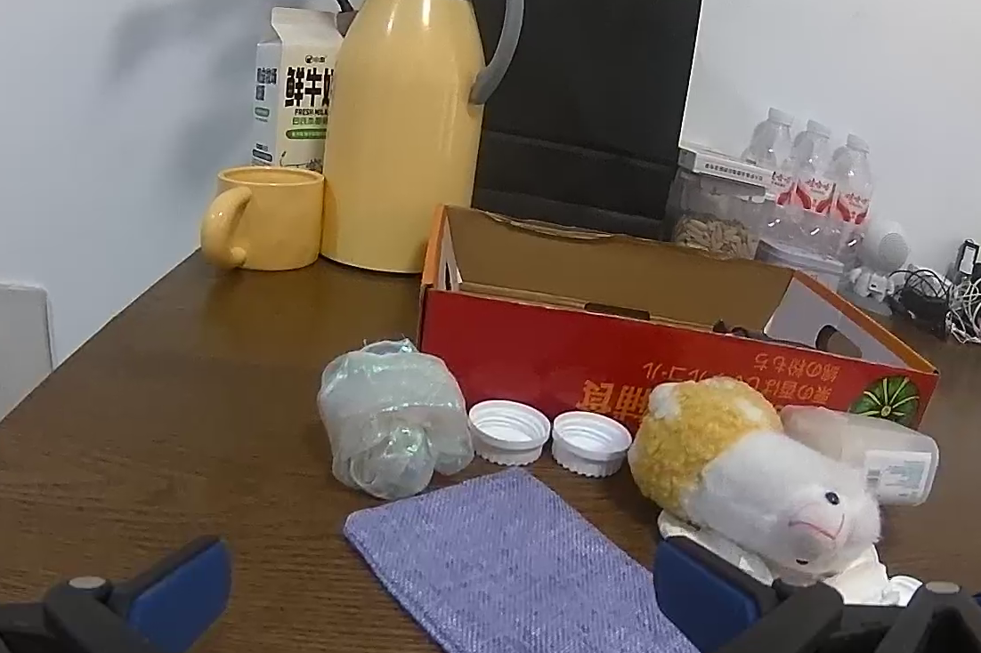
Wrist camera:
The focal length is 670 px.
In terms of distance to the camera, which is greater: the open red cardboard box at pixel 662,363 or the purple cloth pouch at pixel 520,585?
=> The open red cardboard box
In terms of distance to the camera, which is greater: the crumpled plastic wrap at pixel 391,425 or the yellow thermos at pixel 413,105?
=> The yellow thermos
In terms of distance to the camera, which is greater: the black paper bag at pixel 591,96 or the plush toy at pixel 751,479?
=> The black paper bag
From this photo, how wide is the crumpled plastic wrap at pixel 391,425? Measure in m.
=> 0.059 m
